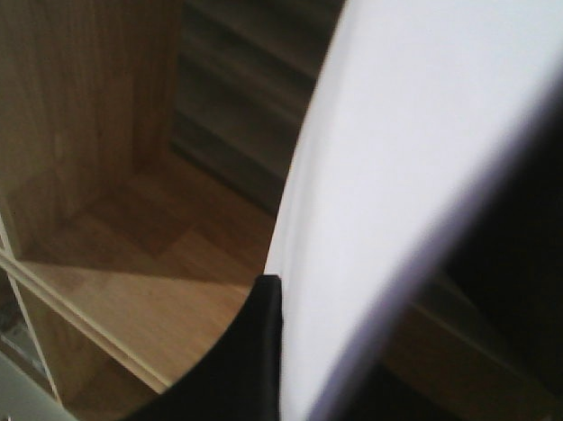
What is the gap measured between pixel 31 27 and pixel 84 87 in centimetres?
10.0

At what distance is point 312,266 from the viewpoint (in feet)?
0.27

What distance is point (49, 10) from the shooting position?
1.331 ft

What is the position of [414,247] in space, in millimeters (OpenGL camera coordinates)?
(15, -4, -52)

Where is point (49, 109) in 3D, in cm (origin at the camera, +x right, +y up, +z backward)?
(-24.8, 10.8, -47.7)

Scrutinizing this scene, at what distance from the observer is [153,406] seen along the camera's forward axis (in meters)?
0.06

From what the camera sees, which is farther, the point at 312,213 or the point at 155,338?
the point at 155,338

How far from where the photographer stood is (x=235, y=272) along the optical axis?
641 mm

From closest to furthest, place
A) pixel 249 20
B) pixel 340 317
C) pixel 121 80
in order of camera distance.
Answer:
1. pixel 340 317
2. pixel 121 80
3. pixel 249 20

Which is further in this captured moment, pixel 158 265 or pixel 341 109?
pixel 158 265

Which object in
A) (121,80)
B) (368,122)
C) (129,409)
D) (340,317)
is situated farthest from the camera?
(129,409)

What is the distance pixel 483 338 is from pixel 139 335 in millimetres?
485

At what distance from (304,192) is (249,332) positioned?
1.25 inches

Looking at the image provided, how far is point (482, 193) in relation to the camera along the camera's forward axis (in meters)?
0.05

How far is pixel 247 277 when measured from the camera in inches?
25.27

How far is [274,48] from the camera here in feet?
2.13

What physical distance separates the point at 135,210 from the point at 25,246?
0.15m

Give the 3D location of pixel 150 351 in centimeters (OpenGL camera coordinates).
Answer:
(-15.8, -17.0, -55.0)

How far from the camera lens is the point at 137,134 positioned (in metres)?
0.64

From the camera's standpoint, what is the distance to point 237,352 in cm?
8.0

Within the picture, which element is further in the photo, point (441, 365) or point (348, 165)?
point (441, 365)

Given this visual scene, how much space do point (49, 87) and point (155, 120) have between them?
0.663 ft

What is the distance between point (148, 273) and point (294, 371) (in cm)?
55.9
